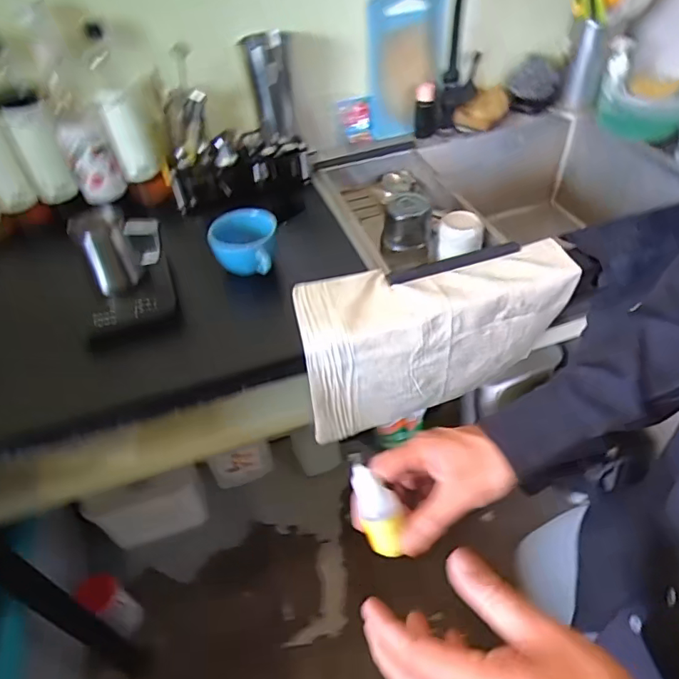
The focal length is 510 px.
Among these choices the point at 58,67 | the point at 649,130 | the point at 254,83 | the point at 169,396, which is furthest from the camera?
the point at 649,130

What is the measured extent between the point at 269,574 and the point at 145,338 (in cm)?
91.8

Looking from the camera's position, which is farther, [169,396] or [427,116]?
[427,116]

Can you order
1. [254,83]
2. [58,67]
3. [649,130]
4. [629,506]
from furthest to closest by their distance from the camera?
[649,130] → [254,83] → [58,67] → [629,506]

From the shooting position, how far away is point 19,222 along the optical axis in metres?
0.839

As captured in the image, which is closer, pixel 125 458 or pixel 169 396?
pixel 169 396

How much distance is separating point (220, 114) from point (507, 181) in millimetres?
638

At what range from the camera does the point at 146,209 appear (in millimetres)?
917

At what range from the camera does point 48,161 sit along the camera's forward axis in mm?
784

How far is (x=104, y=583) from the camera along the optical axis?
1.247 m

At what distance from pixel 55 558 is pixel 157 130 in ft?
3.360

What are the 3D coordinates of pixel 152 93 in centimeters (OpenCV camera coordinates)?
(-27.6, -36.2, 74.8)

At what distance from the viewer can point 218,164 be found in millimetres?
859

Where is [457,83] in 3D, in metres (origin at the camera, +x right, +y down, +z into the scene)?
(0.229, -0.497, 0.985)

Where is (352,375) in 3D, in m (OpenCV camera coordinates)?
(0.018, 0.049, 0.684)

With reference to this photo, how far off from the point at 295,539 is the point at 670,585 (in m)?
1.178

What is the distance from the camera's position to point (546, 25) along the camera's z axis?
4.036 feet

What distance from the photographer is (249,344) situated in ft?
2.386

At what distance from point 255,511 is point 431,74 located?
4.029 ft

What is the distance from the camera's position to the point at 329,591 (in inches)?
51.85

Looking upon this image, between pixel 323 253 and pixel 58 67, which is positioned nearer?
pixel 58 67

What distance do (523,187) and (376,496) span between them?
0.989 metres

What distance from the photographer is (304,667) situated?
3.895ft
